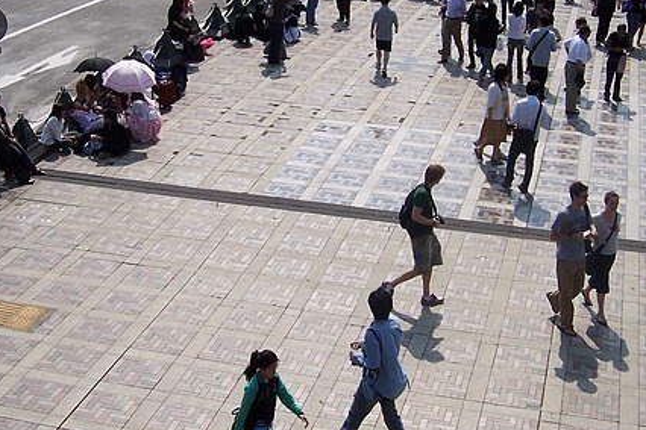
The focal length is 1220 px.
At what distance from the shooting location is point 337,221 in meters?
16.1

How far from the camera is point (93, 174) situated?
57.3 feet

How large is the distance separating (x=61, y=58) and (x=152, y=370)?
519 inches

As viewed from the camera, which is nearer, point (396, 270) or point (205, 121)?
point (396, 270)

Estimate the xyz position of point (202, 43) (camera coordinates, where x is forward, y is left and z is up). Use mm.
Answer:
(24467, 2437, 3476)

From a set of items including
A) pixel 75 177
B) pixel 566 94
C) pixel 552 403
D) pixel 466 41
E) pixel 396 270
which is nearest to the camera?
pixel 552 403

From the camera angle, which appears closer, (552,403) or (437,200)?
(552,403)

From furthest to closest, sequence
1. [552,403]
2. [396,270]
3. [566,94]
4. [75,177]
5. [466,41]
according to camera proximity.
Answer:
[466,41] → [566,94] → [75,177] → [396,270] → [552,403]

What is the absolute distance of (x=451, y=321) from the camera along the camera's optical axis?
13.4 metres

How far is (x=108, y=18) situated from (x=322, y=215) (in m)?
13.2

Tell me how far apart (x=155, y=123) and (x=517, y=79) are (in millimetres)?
7814

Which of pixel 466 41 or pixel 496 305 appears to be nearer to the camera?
pixel 496 305

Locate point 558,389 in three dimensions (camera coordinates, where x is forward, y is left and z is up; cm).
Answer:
(1202, -231, -171)

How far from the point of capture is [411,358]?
12.6 meters

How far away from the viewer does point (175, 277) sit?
14.2m

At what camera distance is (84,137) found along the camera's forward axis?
18595 millimetres

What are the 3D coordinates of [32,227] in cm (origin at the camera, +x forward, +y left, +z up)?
(1553, 369, -16)

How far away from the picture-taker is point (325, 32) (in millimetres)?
27388

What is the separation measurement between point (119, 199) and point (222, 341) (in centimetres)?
449

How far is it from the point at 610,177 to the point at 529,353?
6227 millimetres

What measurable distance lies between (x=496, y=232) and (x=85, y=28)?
13792 mm

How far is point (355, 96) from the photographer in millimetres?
22019

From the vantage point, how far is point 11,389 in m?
11.7
